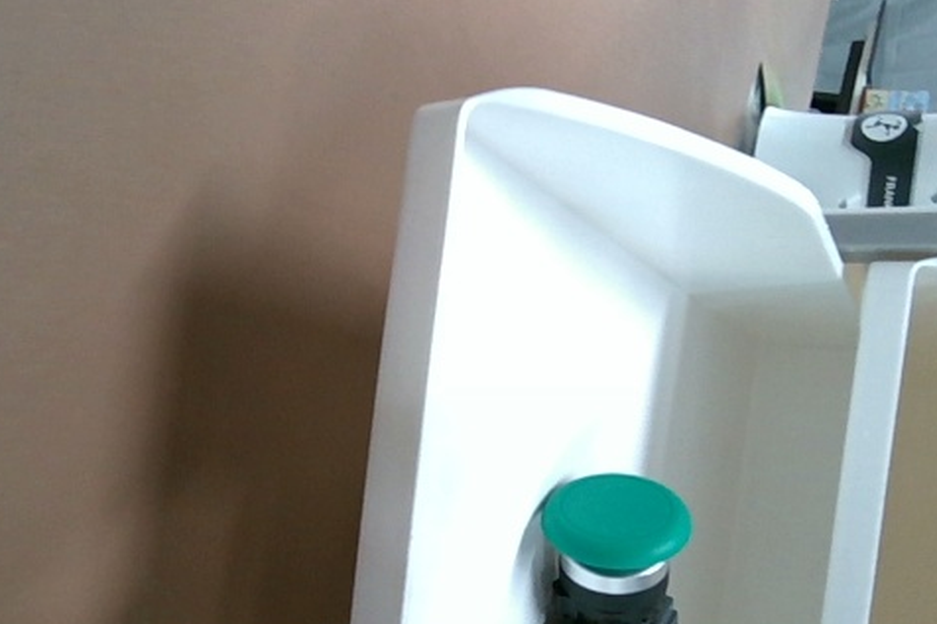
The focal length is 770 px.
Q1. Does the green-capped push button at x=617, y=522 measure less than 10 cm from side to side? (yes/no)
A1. yes

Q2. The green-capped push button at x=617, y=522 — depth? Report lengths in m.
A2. 0.216 m

